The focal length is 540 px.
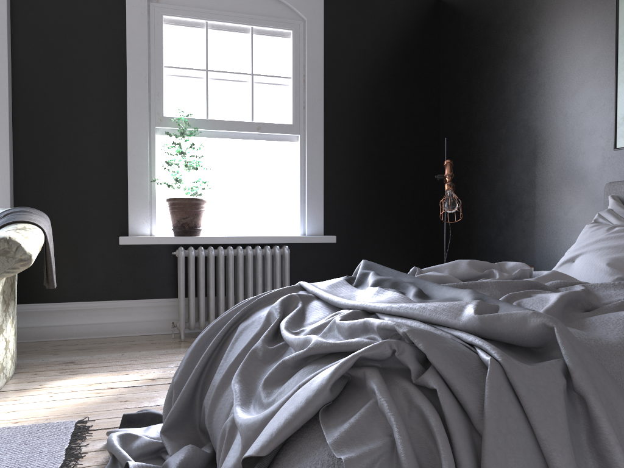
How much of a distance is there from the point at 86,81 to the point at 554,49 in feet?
13.0

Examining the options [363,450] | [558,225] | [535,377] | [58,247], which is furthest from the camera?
[58,247]

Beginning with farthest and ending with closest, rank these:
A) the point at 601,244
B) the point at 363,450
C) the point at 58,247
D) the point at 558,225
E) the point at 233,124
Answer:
the point at 233,124, the point at 58,247, the point at 558,225, the point at 601,244, the point at 363,450

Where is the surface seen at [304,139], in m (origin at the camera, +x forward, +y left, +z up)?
(5.34, 0.08, 1.04)

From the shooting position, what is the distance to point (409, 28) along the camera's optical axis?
18.9ft

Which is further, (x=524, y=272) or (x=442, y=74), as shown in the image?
(x=442, y=74)

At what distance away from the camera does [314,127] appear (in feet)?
17.4

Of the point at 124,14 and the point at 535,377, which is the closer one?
the point at 535,377

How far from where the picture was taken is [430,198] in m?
5.90

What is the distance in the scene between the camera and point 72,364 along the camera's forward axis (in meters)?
3.92

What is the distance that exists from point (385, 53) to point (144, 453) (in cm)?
471

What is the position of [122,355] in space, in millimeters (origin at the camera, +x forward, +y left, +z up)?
(4188, 1467, -859)

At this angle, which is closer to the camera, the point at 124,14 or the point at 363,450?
the point at 363,450

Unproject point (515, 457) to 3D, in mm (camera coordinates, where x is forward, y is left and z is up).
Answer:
(1152, -433, -453)

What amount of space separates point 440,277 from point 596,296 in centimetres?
70

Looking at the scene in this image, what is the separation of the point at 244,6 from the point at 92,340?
3.37m

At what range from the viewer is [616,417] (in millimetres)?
1308

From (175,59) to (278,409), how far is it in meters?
4.24

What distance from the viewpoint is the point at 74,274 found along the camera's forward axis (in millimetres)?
4806

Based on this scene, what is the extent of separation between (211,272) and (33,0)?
9.13ft

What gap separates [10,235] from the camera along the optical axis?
10.4ft

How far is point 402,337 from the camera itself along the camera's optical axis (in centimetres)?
147

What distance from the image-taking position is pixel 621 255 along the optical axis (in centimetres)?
289
